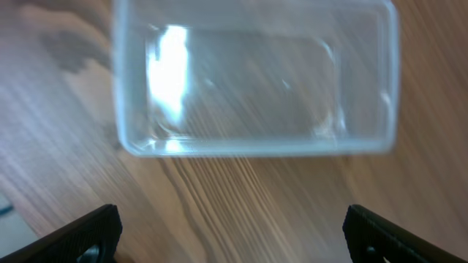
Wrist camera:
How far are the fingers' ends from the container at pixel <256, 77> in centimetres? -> The straight-line distance between the gripper tips and the container at pixel <256, 77> is 29.0 cm.
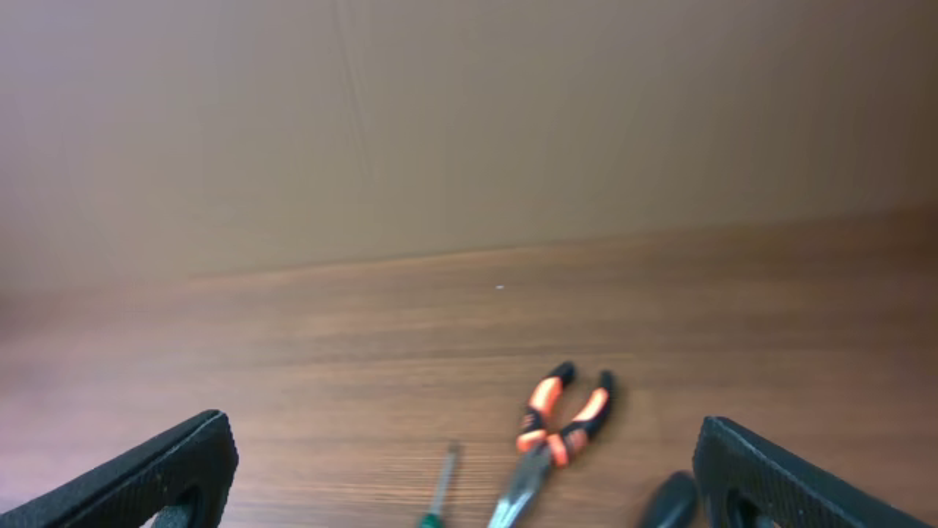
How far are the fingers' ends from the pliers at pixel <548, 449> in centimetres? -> The straight-line distance between the gripper tips and the pliers at pixel <548, 449> is 24.2 cm.
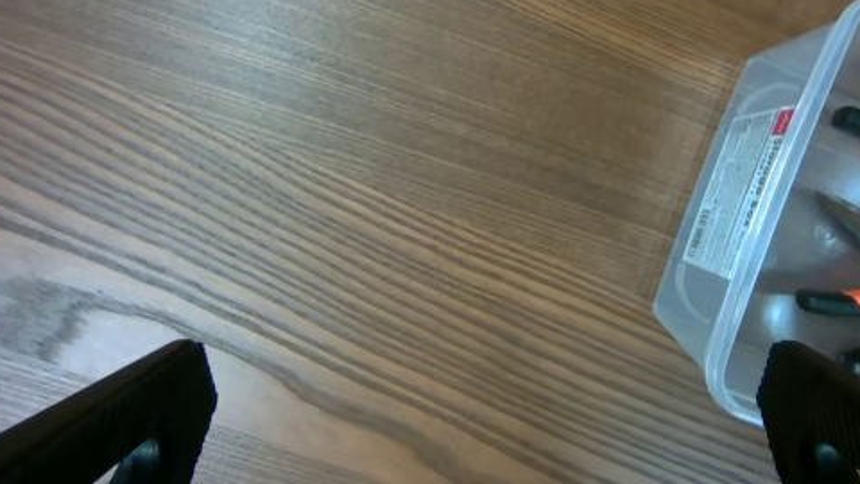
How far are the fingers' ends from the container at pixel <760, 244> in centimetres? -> The straight-line distance between the gripper tips and the container at pixel <760, 244> is 17.1 cm.
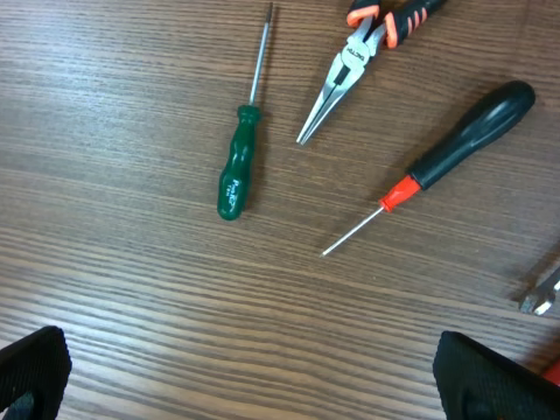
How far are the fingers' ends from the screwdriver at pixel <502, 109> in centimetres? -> The straight-line distance between the gripper tips and the screwdriver at pixel <502, 109> is 19.4 cm.
